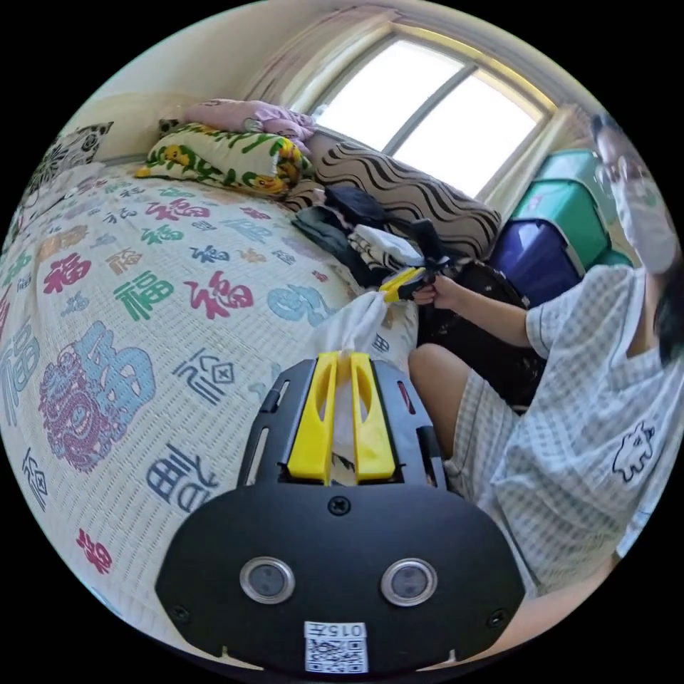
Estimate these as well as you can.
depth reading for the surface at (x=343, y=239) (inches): 40.1
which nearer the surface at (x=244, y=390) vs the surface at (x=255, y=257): surface at (x=244, y=390)
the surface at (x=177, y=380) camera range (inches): 10.3
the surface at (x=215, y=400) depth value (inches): 11.3
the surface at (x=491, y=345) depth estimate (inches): 39.5
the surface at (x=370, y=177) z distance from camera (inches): 44.1
